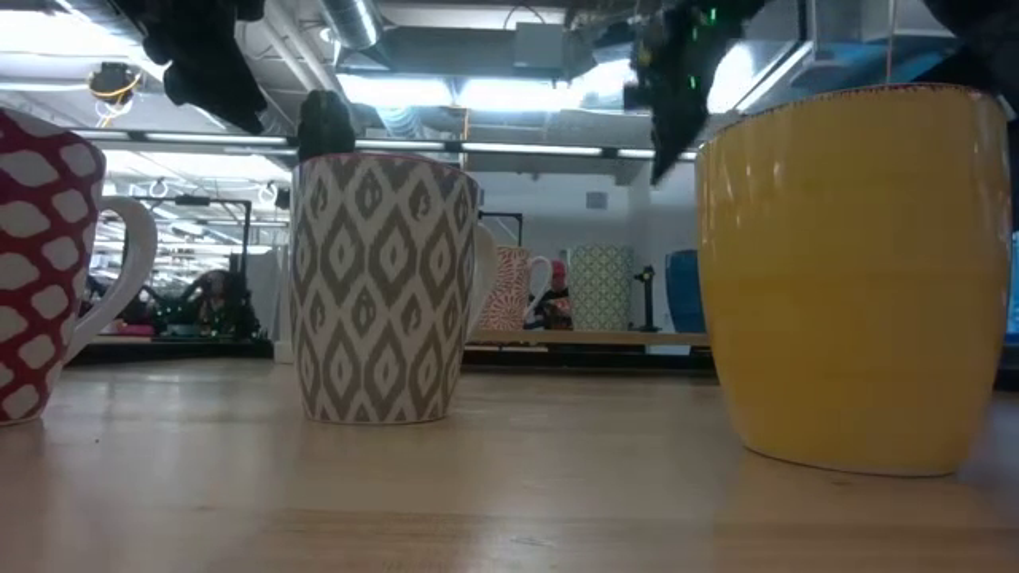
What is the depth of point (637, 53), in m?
0.739
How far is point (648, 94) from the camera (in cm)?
67.3
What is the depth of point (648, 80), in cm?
66.4
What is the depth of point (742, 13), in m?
0.661
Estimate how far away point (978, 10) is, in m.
0.449
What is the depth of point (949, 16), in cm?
46.1
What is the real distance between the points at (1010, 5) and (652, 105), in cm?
35.3
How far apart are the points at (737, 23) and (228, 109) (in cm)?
60.1
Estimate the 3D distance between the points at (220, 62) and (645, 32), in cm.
56.0
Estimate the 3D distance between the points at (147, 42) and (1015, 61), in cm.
72.4
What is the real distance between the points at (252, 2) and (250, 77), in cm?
9.3
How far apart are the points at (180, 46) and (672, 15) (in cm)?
57.3
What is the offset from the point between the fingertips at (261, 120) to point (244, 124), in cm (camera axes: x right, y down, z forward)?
-2.3, 0.0, 1.4
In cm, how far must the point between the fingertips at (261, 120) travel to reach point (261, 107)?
2.7
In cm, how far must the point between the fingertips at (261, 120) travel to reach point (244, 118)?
2.8
